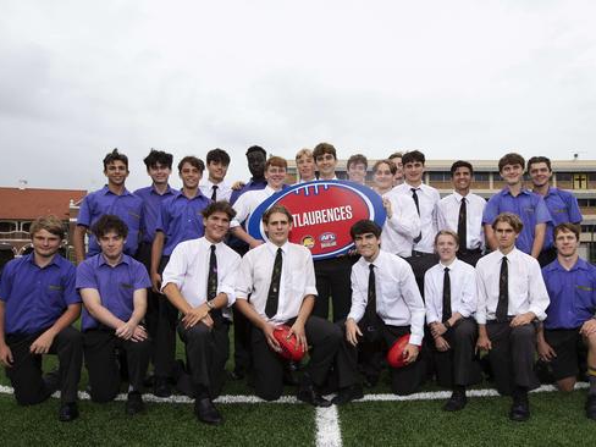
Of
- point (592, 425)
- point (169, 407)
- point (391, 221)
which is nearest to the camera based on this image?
point (592, 425)

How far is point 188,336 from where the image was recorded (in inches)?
158

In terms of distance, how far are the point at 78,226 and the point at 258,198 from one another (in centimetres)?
195

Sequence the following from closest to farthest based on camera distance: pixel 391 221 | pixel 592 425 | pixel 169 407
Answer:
1. pixel 592 425
2. pixel 169 407
3. pixel 391 221

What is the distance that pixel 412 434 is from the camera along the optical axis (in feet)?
10.9

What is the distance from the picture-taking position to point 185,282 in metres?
4.44

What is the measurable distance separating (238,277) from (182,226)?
3.29ft

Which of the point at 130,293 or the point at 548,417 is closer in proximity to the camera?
the point at 548,417

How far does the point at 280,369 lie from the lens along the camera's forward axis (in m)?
4.24

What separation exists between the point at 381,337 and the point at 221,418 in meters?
1.67

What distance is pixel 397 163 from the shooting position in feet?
21.3

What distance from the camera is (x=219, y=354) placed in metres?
4.04

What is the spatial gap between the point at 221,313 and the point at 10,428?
175 cm

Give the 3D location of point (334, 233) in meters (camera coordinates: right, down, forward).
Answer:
(0.40, 0.11, 5.17)

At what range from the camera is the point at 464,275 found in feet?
14.6

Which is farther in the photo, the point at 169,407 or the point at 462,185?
the point at 462,185

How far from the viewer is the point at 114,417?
12.7ft

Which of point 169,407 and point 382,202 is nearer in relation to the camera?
point 169,407

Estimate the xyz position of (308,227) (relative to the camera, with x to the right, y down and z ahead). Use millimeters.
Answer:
(121, 47, 5227)

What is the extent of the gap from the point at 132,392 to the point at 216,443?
1.09 meters

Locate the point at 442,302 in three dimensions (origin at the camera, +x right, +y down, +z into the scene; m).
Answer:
(1.40, 0.76, 4.48)

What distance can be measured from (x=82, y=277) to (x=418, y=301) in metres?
3.03

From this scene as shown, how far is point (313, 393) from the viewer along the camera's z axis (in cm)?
410
